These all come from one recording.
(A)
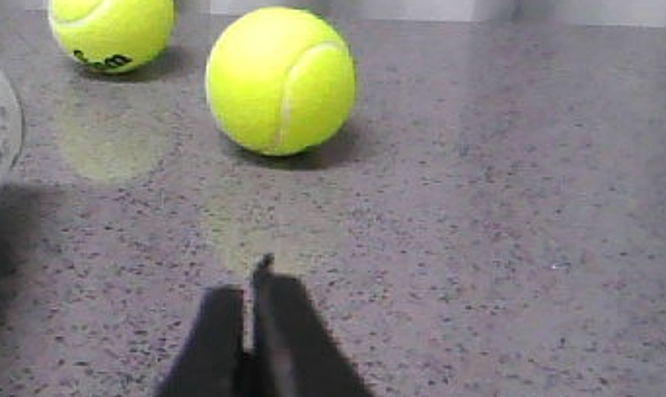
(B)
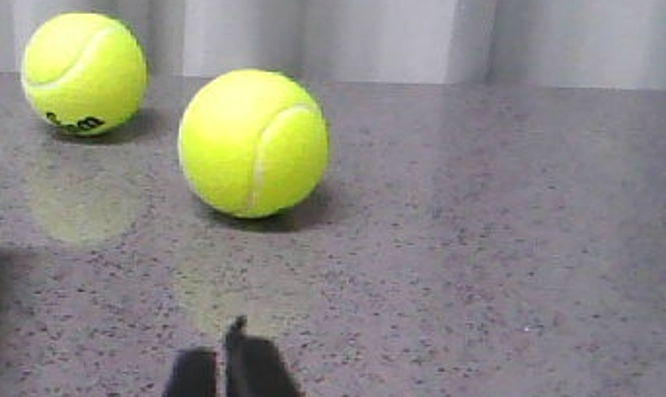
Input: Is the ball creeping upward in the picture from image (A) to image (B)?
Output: No
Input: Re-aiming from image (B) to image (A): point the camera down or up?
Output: Down
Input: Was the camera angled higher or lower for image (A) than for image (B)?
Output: Lower
